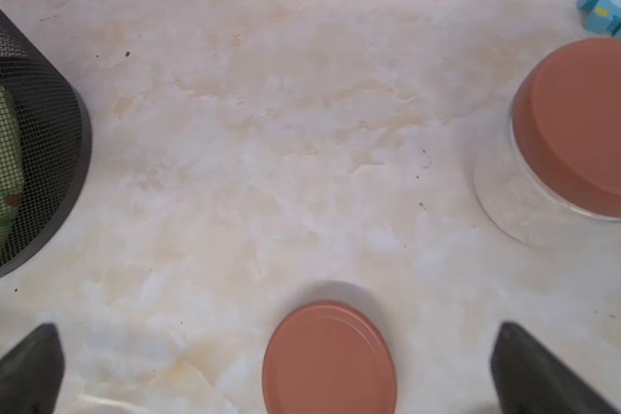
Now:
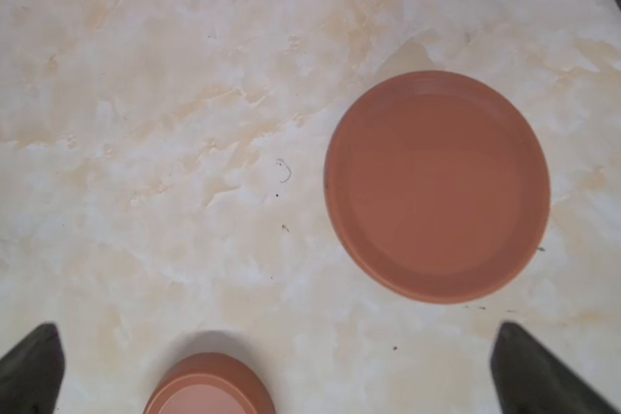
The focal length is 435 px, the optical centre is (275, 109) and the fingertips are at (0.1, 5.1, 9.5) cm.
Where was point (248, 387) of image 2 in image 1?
[377, 335]
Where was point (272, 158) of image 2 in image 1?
[416, 146]
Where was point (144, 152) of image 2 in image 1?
[302, 119]
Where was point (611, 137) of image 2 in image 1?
out of view
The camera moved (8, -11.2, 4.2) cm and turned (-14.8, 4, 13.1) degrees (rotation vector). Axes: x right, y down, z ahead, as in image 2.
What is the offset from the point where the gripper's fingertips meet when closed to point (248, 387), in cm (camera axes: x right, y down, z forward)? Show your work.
Same point in image 1: (377, 335)
Lens distortion: small
Without the rotation = (377, 335) rotated by (14.8, -4, -13.1) degrees = (370, 183)
Shift in y = 183 - 387 = -204 px
Pixels from centre = 183 - 109 = 74 px
Depth = (focal length × move down - pixels from centre × move ahead) / shift = (435 × (-11.2) - 74 × 4.2) / (-204) = (-4872 - 310.8) / (-204) = -5182.8 / (-204) = 25.4 cm
Right of the camera ≈ -1.6 cm
Down from the camera ≈ 15.2 cm
From the fingertips = (right, down, depth) - fingertips = (-1.6, 15.2, 25.4) - (0.1, 5.1, 9.5) = (-1.7, 10.1, 15.9) cm
Would the fingertips close on that exact spot? no
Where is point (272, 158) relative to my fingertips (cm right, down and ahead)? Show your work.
Same point in image 1: (416, 146)
Lens distortion: small
Without the rotation = (416, 146) rotated by (14.8, -4, -13.1) degrees = (378, 4)
Shift in y = 4 - 158 = -154 px
Pixels from centre = 4 - 109 = -105 px
Depth = (focal length × move down - pixels from centre × move ahead) / shift = (435 × (-11.2) - (-105) × 4.2) / (-154) = (-4872 - (-441)) / (-154) = -4431 / (-154) = 28.8 cm
Right of the camera ≈ -0.2 cm
Down from the camera ≈ 3.0 cm
From the fingertips = (right, down, depth) - fingertips = (-0.2, 3.0, 28.8) - (0.1, 5.1, 9.5) = (-0.3, -2.1, 19.3) cm
Would the fingertips close on that exact spot? no
